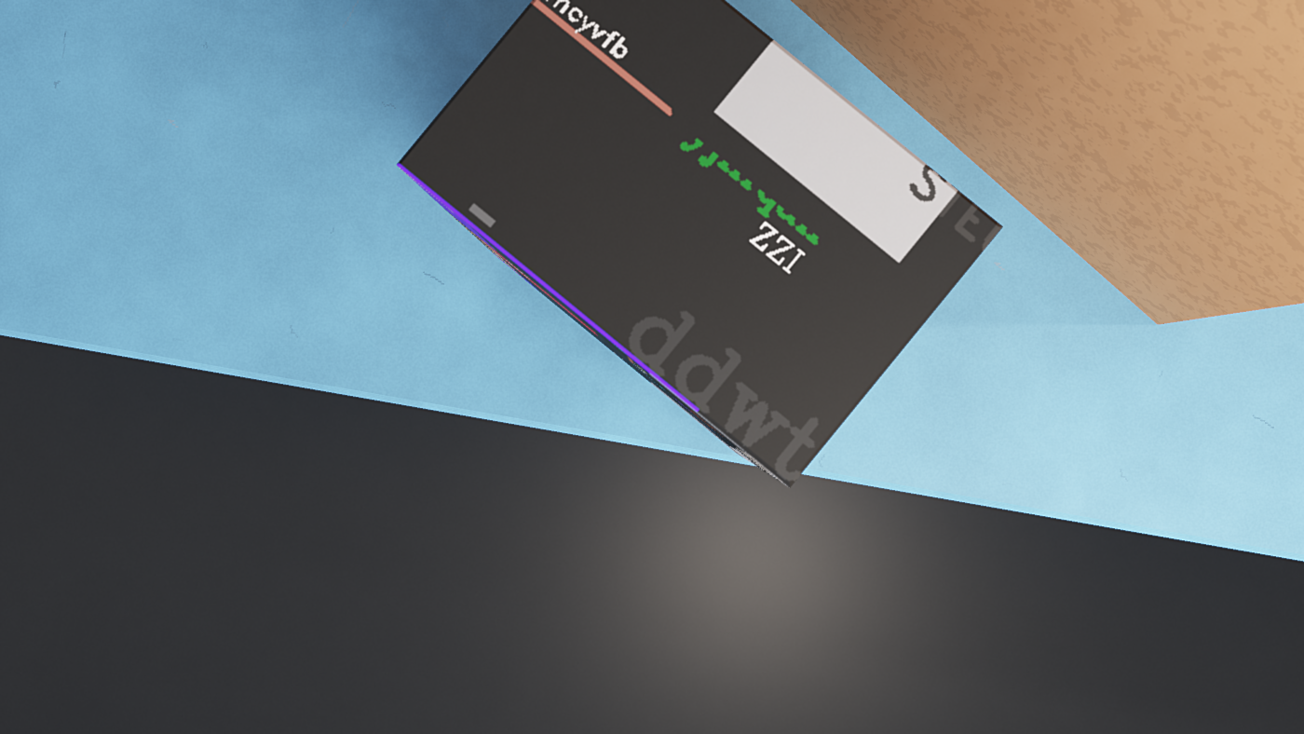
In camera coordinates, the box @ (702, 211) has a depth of 24.2 cm.
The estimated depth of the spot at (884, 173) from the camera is 24.2 cm.
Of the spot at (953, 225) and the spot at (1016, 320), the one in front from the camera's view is the spot at (953, 225).
